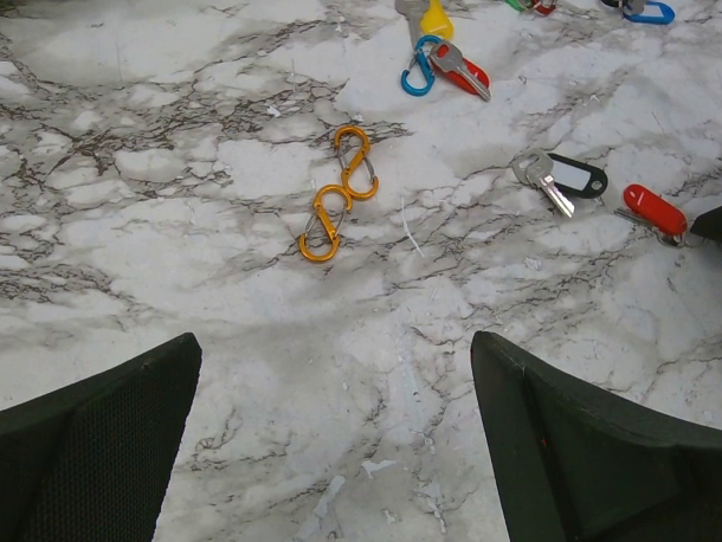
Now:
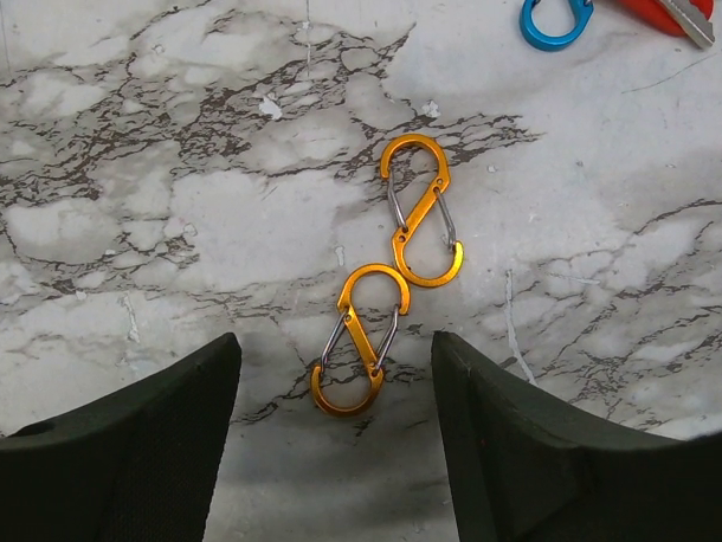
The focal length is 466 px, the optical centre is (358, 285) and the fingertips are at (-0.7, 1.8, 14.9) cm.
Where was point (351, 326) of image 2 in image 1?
[321, 214]
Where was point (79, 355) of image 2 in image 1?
[158, 231]
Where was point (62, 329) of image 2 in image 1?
[147, 217]
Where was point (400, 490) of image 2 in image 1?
[350, 304]
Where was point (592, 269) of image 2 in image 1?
[444, 195]
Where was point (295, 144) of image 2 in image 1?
[287, 129]
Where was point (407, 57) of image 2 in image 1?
[346, 93]
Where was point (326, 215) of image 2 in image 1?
[304, 164]
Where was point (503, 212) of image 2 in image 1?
[397, 167]
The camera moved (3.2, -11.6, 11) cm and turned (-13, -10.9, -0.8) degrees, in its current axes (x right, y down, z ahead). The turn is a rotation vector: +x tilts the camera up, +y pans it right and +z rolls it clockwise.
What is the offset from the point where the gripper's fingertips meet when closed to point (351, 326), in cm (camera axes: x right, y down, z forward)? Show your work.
In image 1: (321, 214)
Lens distortion: small
Corrected for the turn = (321, 214) rotated by (13, 10.9, 0.8) degrees = (413, 99)
Disparity in y = 99 − 326 = -227 px
Pixels from centre = 99 − 285 = -186 px
Depth = (focal length × move down − pixels from centre × move ahead) / disparity = (466 × (-11.6) − (-186) × 11) / (-227) = (-5405.6 − (-2046)) / (-227) = -3359.6 / (-227) = 14.8 cm
Right of the camera = (x − centre x) × depth / focal length = (351 − 358) × 14.8 / 466 = -0.2 cm
Down from the camera = (y − centre y) × depth / focal length = (326 − 285) × 14.8 / 466 = 1.3 cm
From the fingertips = (right, down, depth) − fingertips = (-0.2, 1.3, 14.8) − (-0.7, 1.8, 14.9) = (0.5, -0.5, -0.1) cm
Would closing now pinch that exact spot? yes
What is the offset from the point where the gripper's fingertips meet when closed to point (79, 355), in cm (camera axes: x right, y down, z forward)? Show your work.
In image 1: (158, 231)
Lens distortion: small
Corrected for the turn = (158, 231) rotated by (13, 10.9, 0.8) degrees = (250, 123)
Disparity in y = 123 − 355 = -232 px
Pixels from centre = 123 − 285 = -162 px
Depth = (focal length × move down − pixels from centre × move ahead) / disparity = (466 × (-11.6) − (-162) × 11) / (-232) = (-5405.6 − (-1782)) / (-232) = -3623.6 / (-232) = 15.6 cm
Right of the camera = (x − centre x) × depth / focal length = (79 − 358) × 15.6 / 466 = -9.3 cm
Down from the camera = (y − centre y) × depth / focal length = (355 − 285) × 15.6 / 466 = 2.3 cm
From the fingertips = (right, down, depth) − fingertips = (-9.3, 2.3, 15.6) − (-0.7, 1.8, 14.9) = (-8.6, 0.5, 0.7) cm
Would closing now pinch that exact spot? no
